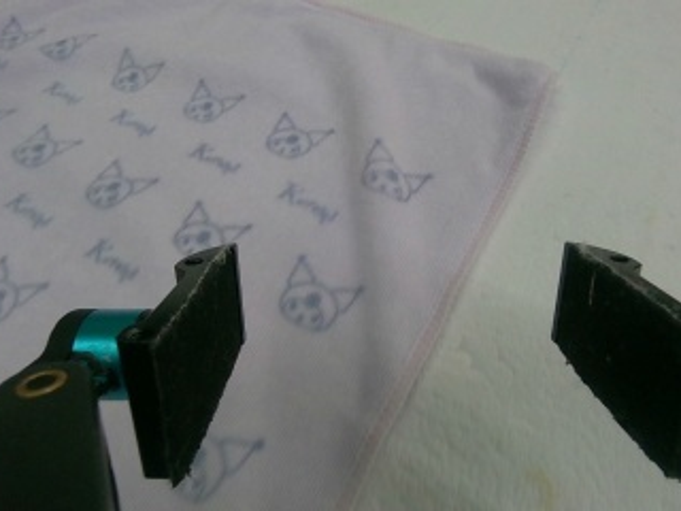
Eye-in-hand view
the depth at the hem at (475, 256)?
Approx. 16.6 centimetres
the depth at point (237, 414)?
Approx. 14.4 centimetres
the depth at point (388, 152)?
Approx. 19.9 centimetres
